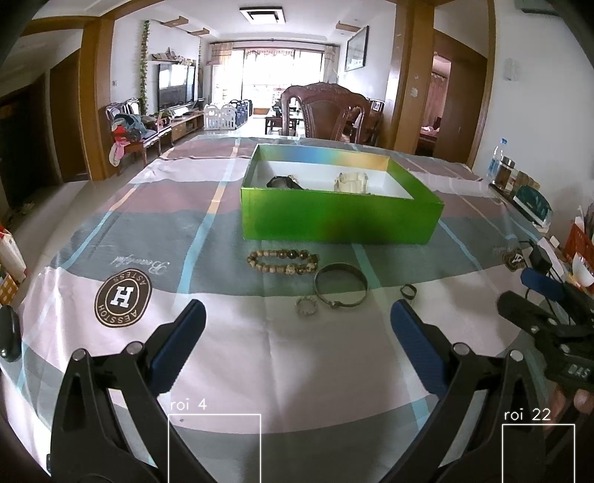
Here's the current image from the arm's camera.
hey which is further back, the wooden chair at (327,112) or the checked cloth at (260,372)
The wooden chair.
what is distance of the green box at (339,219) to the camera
~275 millimeters.
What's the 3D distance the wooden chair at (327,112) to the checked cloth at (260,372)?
~1118 millimeters.
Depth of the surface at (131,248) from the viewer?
~246 millimeters.
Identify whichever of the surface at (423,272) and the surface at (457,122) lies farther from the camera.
The surface at (457,122).
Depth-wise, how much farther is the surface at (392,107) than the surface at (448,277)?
~1739 millimeters.
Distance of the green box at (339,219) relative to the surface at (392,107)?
~2379 millimeters.
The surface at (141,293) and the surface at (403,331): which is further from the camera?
The surface at (141,293).
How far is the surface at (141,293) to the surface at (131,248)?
~87 millimeters.
